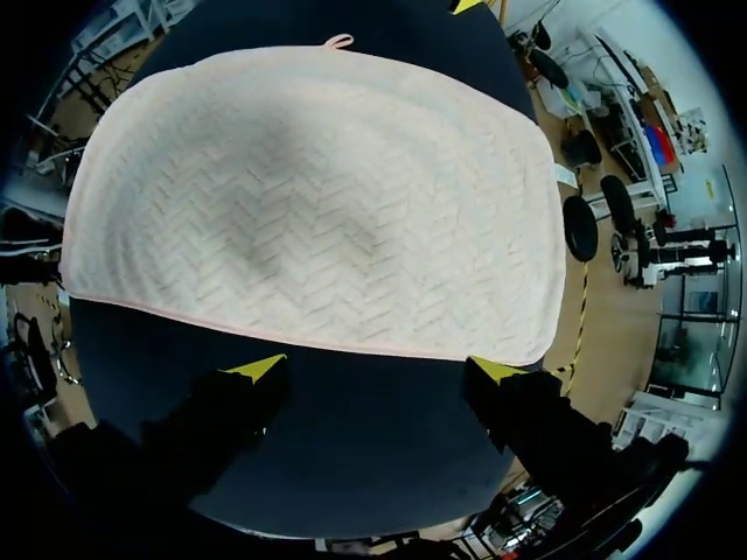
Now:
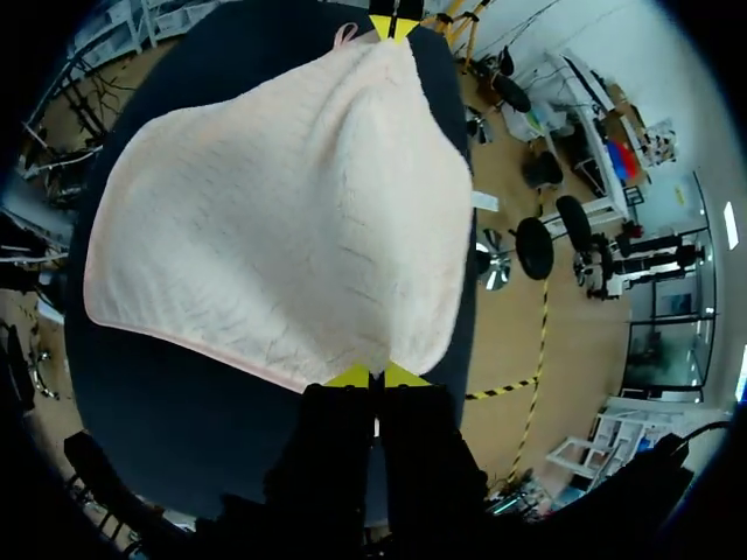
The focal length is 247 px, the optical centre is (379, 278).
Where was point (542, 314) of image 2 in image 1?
[581, 298]
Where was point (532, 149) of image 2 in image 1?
[569, 128]
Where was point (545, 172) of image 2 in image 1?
[584, 151]
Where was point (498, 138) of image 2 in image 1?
[538, 113]
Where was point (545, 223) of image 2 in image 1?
[589, 202]
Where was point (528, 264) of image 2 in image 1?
[574, 244]
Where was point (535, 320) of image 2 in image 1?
[575, 303]
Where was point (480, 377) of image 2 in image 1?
hidden
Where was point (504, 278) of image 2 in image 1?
hidden
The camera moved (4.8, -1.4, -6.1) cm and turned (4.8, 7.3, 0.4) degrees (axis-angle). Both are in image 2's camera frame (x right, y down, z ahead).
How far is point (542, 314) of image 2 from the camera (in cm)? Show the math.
Same point in image 1: (581, 298)
Lens distortion: too large to triangulate
Depth by eye: about 139.7 cm
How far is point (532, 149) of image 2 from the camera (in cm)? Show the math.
Same point in image 1: (569, 128)
Lens distortion: too large to triangulate
Depth by eye: about 158.9 cm
